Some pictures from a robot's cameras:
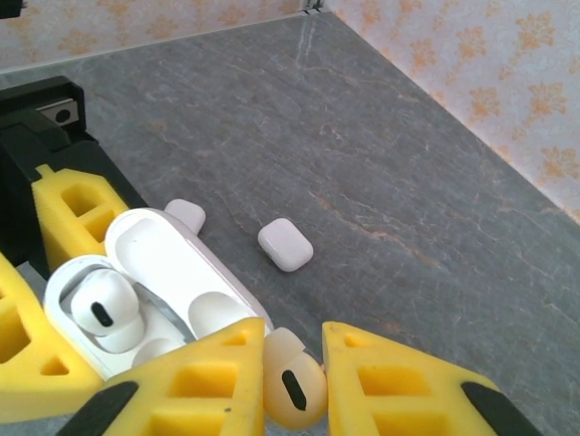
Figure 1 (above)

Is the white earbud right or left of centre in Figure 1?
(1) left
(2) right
(1)
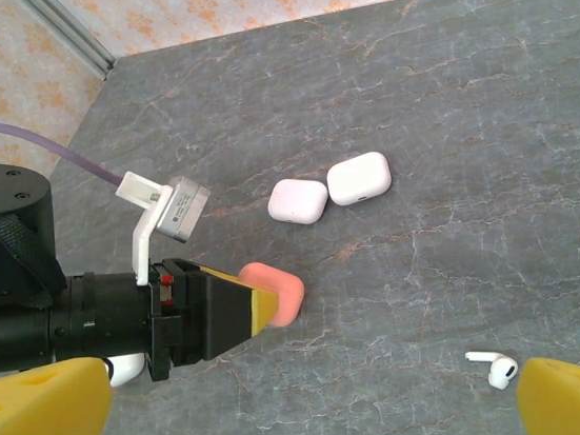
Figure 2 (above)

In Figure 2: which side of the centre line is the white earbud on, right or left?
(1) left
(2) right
(2)
